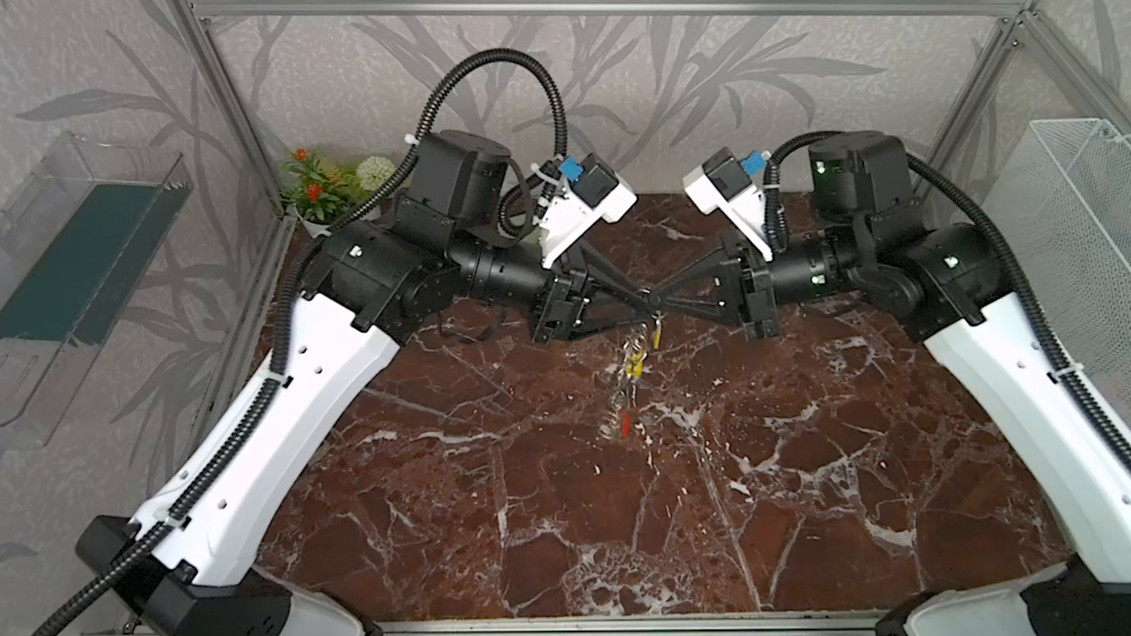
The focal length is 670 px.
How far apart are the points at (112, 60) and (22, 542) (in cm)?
56.3
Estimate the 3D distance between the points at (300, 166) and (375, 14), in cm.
25.5
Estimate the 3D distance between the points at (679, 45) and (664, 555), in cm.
73.1
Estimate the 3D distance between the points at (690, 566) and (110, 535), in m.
0.638
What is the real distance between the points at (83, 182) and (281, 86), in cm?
36.7
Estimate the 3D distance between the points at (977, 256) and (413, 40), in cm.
83.2
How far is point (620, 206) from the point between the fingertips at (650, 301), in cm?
10.4
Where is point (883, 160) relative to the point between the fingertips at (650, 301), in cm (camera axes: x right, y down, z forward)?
15.9, -10.9, -9.5
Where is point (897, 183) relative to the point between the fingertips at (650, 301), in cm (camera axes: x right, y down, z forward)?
17.5, -9.4, -8.4
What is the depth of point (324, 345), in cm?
43.9
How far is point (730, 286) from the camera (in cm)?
56.4
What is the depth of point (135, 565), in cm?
38.3
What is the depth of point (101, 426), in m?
0.825
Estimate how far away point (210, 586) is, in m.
0.399
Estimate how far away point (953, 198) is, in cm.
50.5
